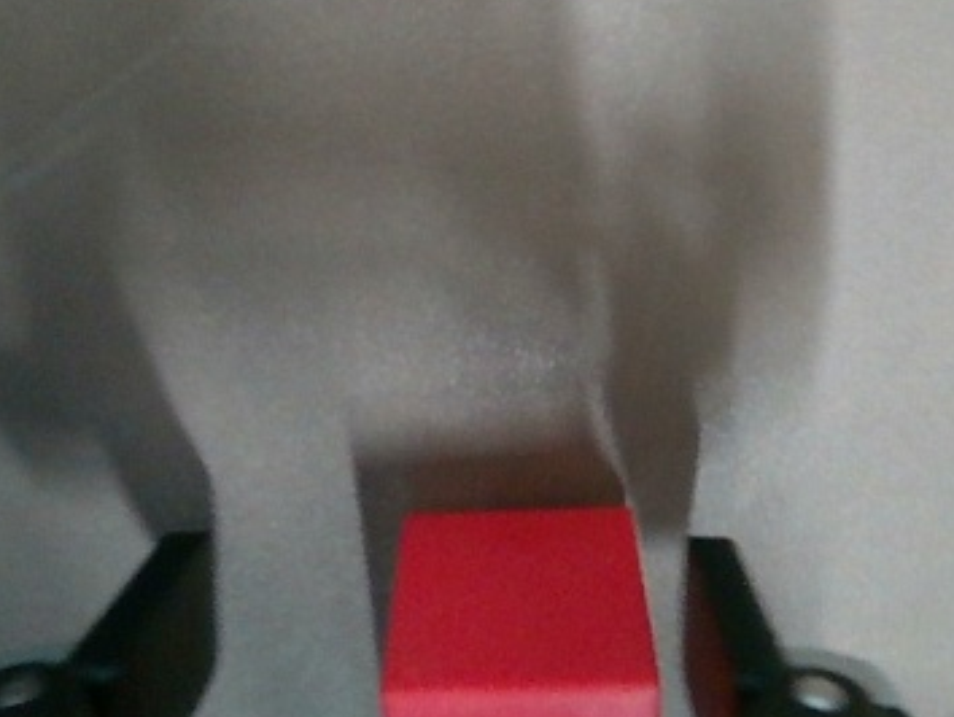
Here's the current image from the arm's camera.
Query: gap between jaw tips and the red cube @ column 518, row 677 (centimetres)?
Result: Around 4 cm to the red cube @ column 518, row 677.
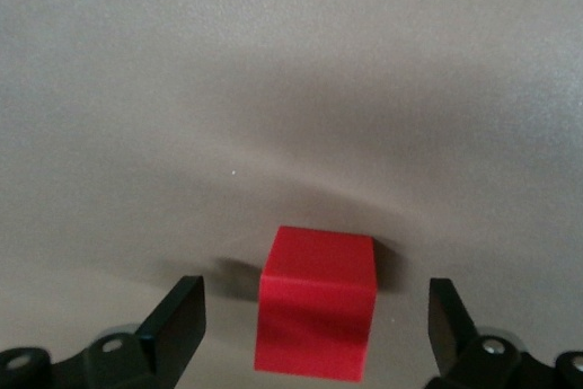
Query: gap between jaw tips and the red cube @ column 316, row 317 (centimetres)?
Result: Around 4 cm to the red cube @ column 316, row 317.
